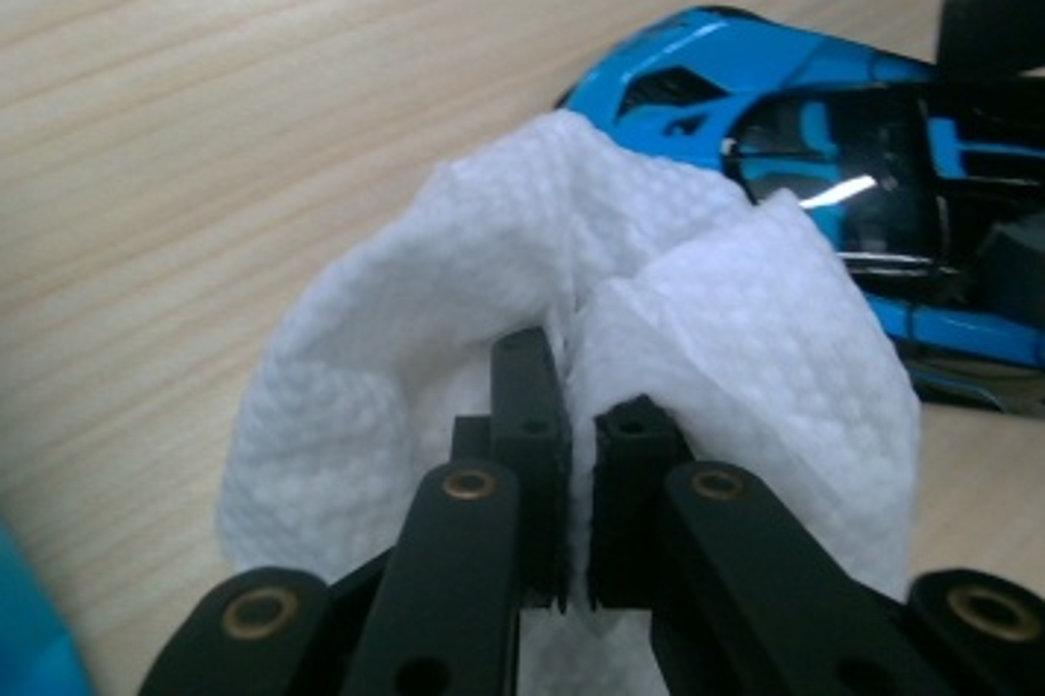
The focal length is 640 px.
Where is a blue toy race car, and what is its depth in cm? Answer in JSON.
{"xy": [946, 174], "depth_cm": 10.0}
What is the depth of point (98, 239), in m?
0.109
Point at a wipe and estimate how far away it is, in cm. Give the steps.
Position in the image: (594, 242)
Opposite edges: (272, 342), (894, 357)
Size in the image = sqrt((894 - 272)^2 + (357 - 342)^2) = 622 px
True size ≈ 7.6 cm
Depth = focal length * true size / size in the image = 640 * 7.6 / 622 = 7.8 cm
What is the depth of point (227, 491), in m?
0.084
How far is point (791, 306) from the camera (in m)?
0.078
